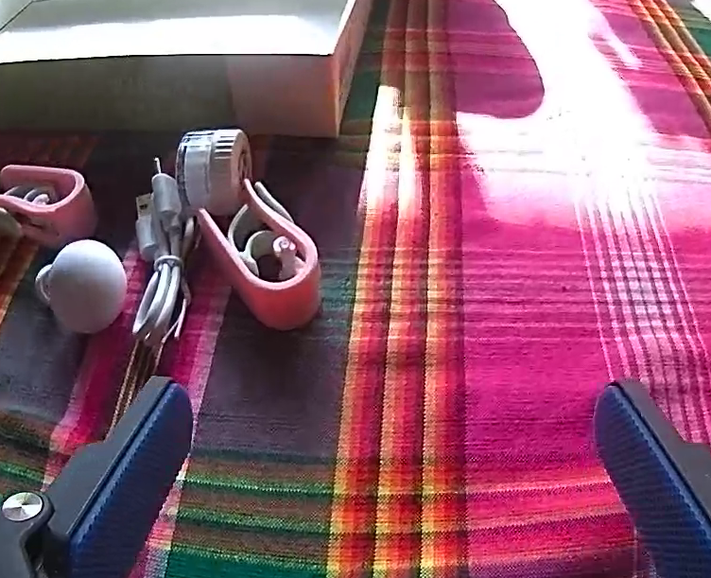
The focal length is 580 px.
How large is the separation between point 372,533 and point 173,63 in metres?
0.163

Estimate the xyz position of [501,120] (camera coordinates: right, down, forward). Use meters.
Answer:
(0.056, -0.064, 0.213)

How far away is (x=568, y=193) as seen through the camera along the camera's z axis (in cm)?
18.8

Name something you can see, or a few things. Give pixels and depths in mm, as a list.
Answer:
- tray (164,87): 197 mm

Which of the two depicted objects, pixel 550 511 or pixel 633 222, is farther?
pixel 633 222

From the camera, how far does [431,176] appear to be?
0.640 feet

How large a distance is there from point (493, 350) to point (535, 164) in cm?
8.0

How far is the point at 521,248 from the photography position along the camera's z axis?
6.87 inches

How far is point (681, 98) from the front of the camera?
223mm

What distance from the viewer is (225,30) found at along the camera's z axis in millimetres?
262

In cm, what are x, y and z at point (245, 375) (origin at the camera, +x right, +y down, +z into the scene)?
(-2.9, 2.3, 15.2)

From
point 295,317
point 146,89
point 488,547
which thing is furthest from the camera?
point 146,89

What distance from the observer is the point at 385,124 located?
0.700 feet

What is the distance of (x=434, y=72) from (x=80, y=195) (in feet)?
0.499

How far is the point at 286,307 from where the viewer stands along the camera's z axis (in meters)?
0.151

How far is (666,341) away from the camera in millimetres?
148

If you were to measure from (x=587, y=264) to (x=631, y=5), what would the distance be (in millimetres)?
214

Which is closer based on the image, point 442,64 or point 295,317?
point 295,317
